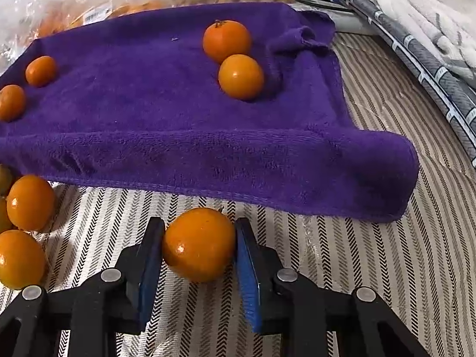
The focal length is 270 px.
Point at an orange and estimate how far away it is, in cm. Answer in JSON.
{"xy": [199, 240], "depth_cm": 10.1}
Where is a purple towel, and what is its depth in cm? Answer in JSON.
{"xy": [137, 112], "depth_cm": 19.6}
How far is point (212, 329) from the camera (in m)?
0.098
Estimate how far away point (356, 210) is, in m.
0.117
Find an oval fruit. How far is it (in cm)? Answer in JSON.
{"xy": [226, 38], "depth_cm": 20.1}
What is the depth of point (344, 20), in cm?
24.1
